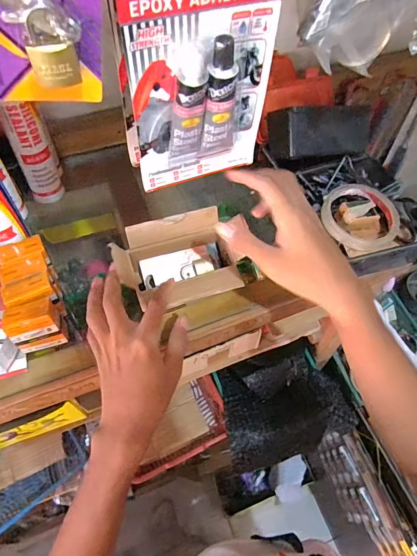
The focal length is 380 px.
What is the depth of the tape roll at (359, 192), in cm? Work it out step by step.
Endpoints: (320, 217), (400, 217)
Real size ≈ 10.0 cm
Size in the image = 400 - 320 = 80 px
Distance = focal length * real size / size in the image = 380 * 10.0 / 80 = 47.5 cm
